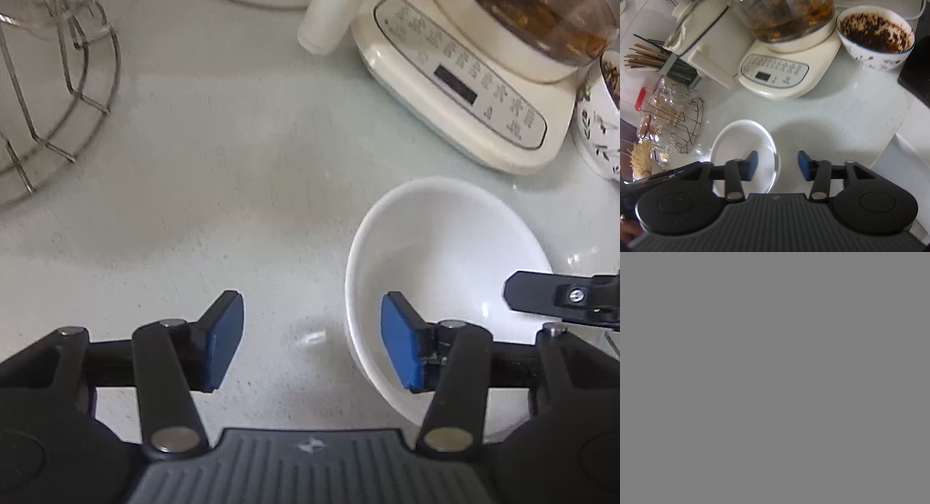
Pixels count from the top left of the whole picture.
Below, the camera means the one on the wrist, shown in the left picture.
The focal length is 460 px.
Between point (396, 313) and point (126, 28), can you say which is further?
point (126, 28)

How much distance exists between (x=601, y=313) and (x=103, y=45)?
0.284 metres

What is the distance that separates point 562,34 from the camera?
0.808ft

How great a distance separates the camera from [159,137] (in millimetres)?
224

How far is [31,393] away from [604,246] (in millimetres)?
375

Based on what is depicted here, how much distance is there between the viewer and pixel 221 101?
24.3 centimetres

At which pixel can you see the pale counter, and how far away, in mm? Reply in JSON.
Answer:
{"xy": [221, 189], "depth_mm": 227}

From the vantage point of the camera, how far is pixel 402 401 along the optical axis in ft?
0.566

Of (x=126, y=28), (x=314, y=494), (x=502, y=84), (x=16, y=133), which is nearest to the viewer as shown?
(x=314, y=494)

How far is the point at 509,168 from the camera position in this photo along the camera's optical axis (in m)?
0.262

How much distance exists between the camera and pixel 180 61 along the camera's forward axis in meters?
0.243

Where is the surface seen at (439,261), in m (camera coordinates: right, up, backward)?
(0.071, -0.006, -0.248)

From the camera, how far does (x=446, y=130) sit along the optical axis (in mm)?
256

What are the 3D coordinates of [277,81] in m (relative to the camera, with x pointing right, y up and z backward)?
(-0.019, 0.101, -0.260)

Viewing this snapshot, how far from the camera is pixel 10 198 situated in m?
0.186

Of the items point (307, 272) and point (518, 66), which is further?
point (518, 66)

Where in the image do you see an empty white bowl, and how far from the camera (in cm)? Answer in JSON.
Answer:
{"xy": [443, 251], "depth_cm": 24.4}

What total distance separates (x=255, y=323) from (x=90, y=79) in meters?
0.156

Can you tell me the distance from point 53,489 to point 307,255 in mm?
187
